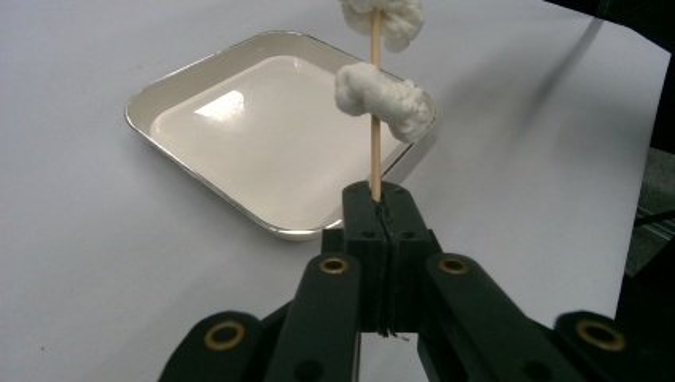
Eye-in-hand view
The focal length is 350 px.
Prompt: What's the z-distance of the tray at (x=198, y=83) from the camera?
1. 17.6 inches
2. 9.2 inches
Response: 2

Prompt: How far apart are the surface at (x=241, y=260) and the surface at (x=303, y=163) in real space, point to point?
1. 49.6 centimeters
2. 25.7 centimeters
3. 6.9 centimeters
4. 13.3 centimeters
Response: 3

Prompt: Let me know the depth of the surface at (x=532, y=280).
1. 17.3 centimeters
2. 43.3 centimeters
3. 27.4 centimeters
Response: 1

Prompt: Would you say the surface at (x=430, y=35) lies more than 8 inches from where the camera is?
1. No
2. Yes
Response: 2

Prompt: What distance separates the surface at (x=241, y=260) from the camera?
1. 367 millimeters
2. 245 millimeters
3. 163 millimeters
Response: 3

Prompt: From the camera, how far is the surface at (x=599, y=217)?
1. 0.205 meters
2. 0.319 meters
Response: 1

